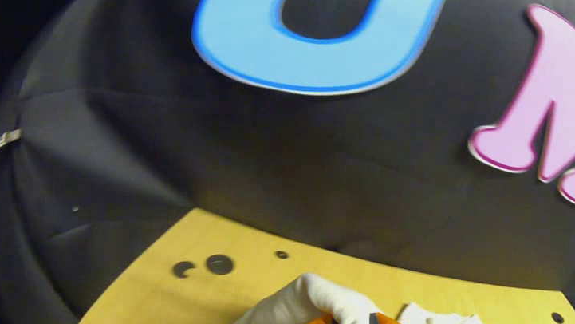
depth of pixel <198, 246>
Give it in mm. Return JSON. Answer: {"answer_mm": 462}
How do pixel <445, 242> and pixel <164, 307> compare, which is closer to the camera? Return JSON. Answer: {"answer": "pixel <164, 307>"}
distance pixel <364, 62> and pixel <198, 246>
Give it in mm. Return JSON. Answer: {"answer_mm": 450}
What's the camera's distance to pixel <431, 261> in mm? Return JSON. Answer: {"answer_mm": 401}
